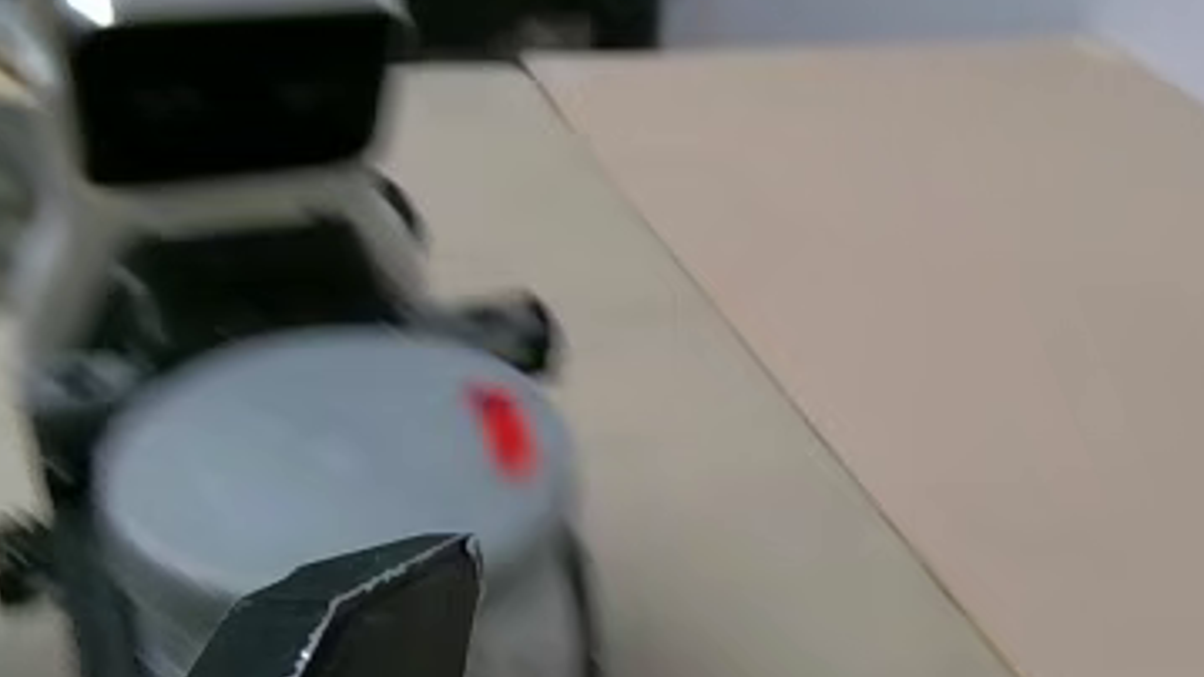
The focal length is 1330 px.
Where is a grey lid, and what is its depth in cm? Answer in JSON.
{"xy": [286, 454], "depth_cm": 14.7}
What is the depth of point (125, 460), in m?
0.144
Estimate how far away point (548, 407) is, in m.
0.159
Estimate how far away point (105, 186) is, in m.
0.184
